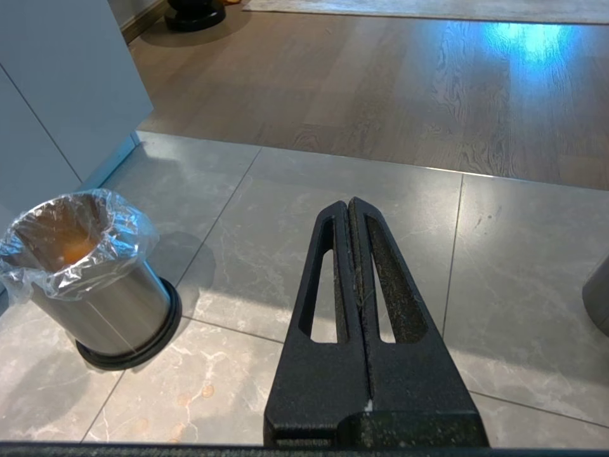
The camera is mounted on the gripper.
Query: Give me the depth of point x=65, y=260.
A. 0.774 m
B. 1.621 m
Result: A. 0.774 m
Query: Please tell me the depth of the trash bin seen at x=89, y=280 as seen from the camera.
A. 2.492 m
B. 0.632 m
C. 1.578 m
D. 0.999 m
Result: B. 0.632 m
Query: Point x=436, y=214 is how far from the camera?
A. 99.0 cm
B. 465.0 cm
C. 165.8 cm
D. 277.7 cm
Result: A. 99.0 cm
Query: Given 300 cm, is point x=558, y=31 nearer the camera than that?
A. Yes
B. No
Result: A. Yes
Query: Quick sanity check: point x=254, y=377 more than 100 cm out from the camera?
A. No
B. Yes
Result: A. No
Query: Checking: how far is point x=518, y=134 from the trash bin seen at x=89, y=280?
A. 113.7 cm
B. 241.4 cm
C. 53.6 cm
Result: A. 113.7 cm
